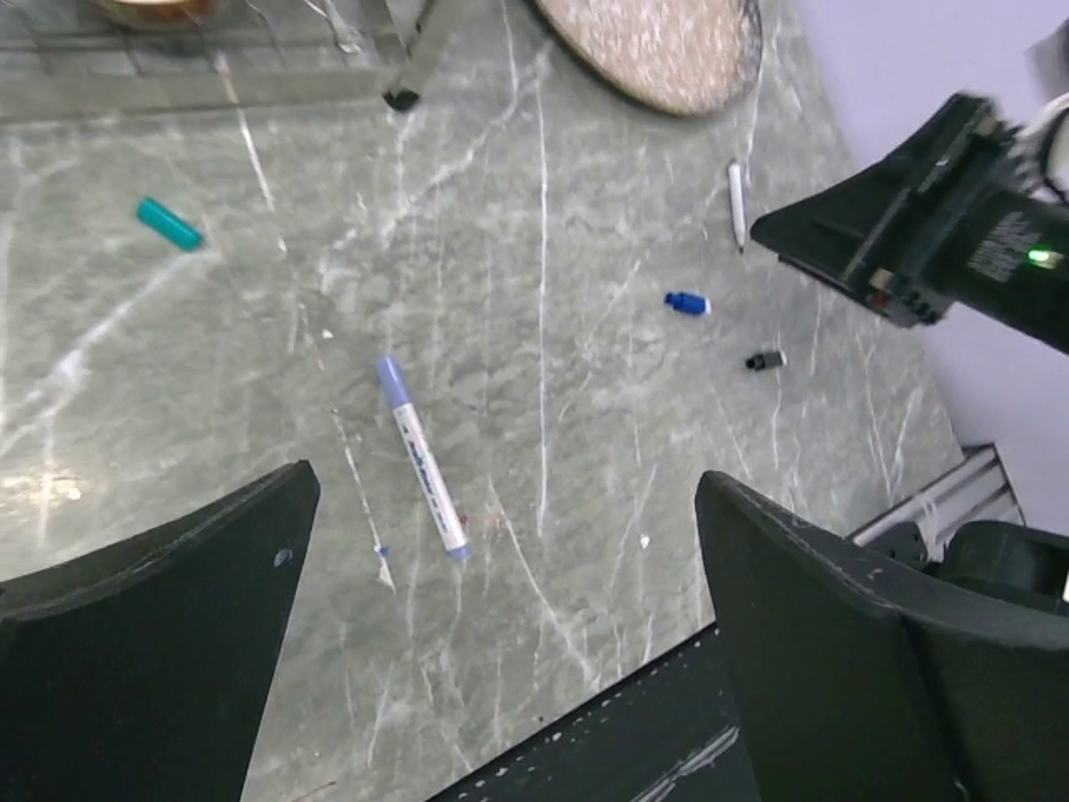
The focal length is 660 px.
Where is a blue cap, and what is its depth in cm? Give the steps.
Pixel: (388, 368)
Endpoints: (384, 357), (400, 406)
Size in pixels = √((400 − 384)² + (406 − 357)²) = 52 px
True size ≈ 3.0 cm
Distance = focal length × true size / size in pixels = 660 × 3.0 / 52 = 38.1 cm
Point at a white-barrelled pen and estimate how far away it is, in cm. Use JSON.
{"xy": [732, 166], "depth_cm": 57.6}
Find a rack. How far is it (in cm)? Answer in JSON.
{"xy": [264, 50], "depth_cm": 38.4}
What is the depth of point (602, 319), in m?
0.467
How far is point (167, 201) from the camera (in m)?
0.341
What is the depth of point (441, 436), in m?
0.388
